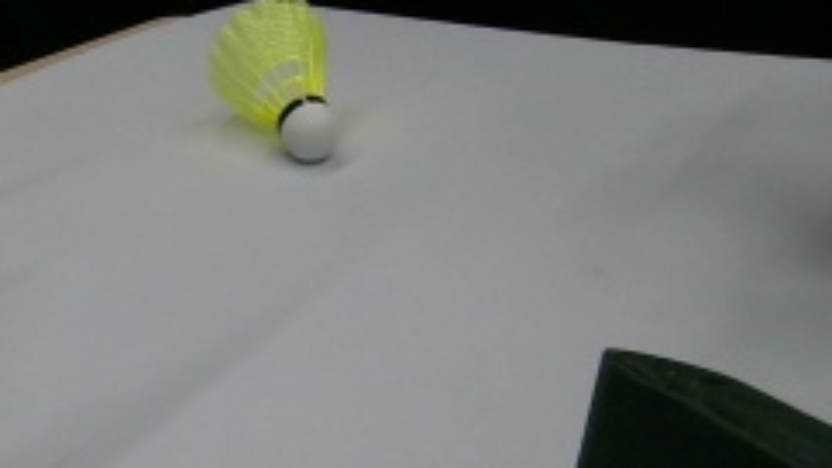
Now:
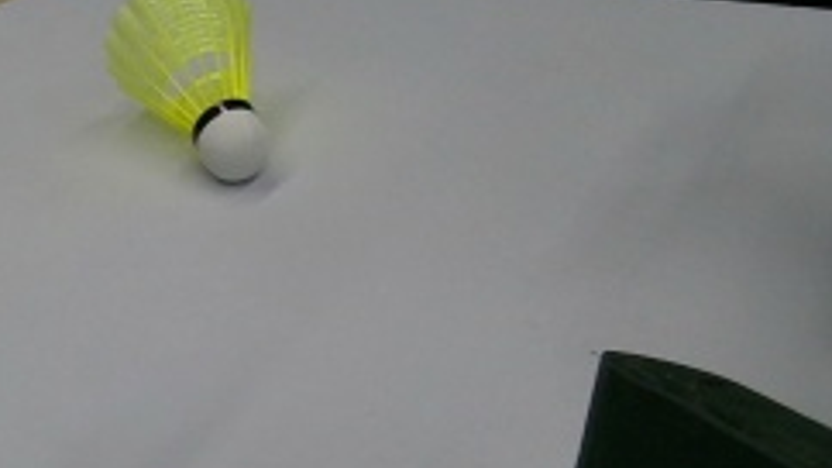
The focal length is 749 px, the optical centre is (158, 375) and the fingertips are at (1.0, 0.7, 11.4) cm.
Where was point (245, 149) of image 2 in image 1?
[320, 133]
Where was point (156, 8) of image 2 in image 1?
[253, 27]
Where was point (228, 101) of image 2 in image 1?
[308, 96]
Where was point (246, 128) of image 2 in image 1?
[321, 117]
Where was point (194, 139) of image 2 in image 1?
[278, 125]
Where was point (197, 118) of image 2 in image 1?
[282, 110]
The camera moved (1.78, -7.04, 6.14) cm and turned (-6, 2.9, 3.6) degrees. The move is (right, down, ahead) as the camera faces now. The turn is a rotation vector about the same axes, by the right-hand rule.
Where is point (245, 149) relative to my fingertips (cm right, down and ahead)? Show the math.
Same point in image 1: (320, 133)
Lens distortion: small
Corrected for the turn = (320, 133) rotated by (6, -2.9, -3.6) degrees = (268, 37)
Parallax in y = 37 - 149 = -112 px
Pixels from centre = 37 - 375 = -338 px
Depth = (focal length * move down - pixels from centre * move ahead) / parallax = (749 * (-7.04) - (-338) * 6.14) / (-112) = (-5272.96 - (-2075.32)) / (-112) = -3197.64 / (-112) = 28.6 cm
Right of the camera = (x - centre x) * depth / focal length = (245 - 158) * 28.6 / 749 = 3.3 cm
Down from the camera = (y - centre y) * depth / focal length = (149 - 375) * 28.6 / 749 = -8.6 cm
Offset = (right, down, depth) - fingertips = (3.3, -8.6, 28.6) - (1.0, 0.7, 11.4) = (2.3, -9.3, 17.2) cm
Between the fingers? no
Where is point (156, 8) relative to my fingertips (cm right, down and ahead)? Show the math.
Same point in image 1: (253, 27)
Lens distortion: small
Corrected for the turn = (253, 27) rotated by (6, -2.9, -3.6) degrees = (193, -76)
Parallax in y = -76 - 8 = -84 px
Pixels from centre = -76 - 375 = -451 px
Depth = (focal length * move down - pixels from centre * move ahead) / parallax = (749 * (-7.04) - (-451) * 6.14) / (-84) = (-5272.96 - (-2769.14)) / (-84) = -2503.82 / (-84) = 29.8 cm
Right of the camera = (x - centre x) * depth / focal length = (156 - 158) * 29.8 / 749 = -0.1 cm
Down from the camera = (y - centre y) * depth / focal length = (8 - 375) * 29.8 / 749 = -14.6 cm
Offset = (right, down, depth) - fingertips = (-0.1, -14.6, 29.8) - (1.0, 0.7, 11.4) = (-1.1, -15.3, 18.4) cm
Between the fingers? no
